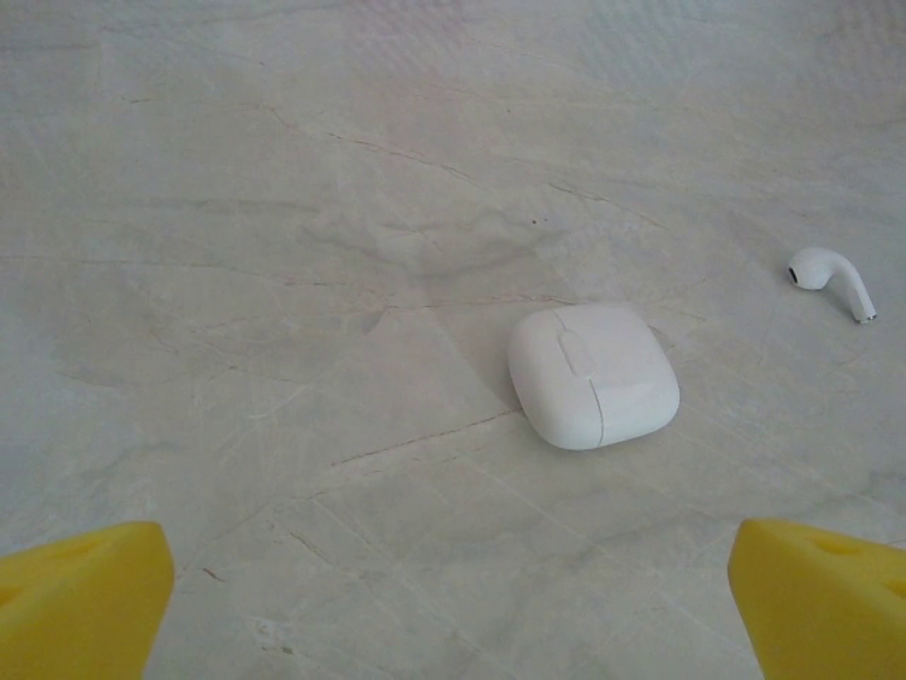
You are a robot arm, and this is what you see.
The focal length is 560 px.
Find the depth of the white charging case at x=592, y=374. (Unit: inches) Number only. 6.1
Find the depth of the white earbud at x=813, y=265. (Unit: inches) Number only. 8.0
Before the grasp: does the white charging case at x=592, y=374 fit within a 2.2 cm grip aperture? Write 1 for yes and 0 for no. 0
